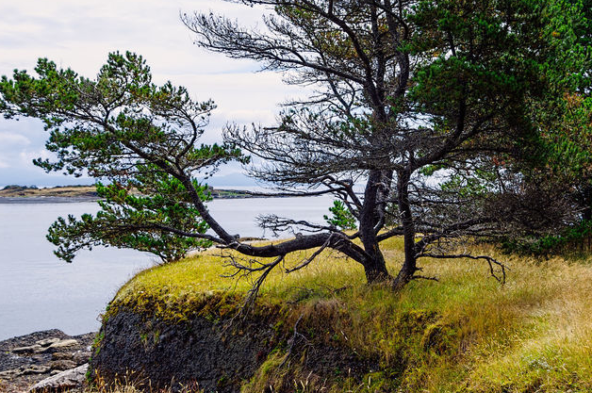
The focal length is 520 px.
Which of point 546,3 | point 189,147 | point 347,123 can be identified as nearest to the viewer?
point 546,3

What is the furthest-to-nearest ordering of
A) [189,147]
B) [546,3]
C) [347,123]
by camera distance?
[189,147] > [347,123] > [546,3]

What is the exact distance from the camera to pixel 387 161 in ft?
36.9

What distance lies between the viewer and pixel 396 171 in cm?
1162

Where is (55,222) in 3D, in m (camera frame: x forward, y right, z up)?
(13.43, -5.64, -0.60)

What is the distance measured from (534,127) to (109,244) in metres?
11.0

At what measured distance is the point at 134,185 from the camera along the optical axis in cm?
1372

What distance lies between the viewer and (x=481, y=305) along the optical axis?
424 inches

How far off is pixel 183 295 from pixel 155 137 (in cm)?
487

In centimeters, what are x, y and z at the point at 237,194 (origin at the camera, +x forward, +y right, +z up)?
(1308, -135, 7)

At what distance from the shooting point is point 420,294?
12.0 metres

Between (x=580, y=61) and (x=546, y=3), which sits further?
(x=580, y=61)

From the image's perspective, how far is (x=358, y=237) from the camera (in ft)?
45.7

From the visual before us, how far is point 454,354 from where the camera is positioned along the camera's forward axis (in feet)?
33.3

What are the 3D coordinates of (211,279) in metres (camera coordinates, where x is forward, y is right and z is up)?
(16.00, -2.37, -2.43)

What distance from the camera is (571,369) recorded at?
7.34 meters

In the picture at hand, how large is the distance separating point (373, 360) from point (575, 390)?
4.86 meters

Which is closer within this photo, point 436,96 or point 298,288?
point 436,96

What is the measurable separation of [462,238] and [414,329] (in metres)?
2.93

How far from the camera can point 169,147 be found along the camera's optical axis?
43.6 feet

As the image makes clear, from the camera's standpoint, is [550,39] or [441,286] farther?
[441,286]

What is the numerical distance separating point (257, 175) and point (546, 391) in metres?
7.31

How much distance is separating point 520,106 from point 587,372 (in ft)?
16.8
